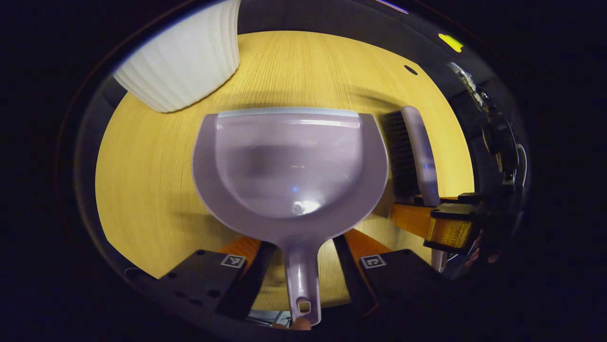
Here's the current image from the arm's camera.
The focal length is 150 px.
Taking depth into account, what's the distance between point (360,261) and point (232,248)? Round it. 9 cm
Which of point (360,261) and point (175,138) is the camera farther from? point (175,138)
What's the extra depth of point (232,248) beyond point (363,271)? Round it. 3 cm
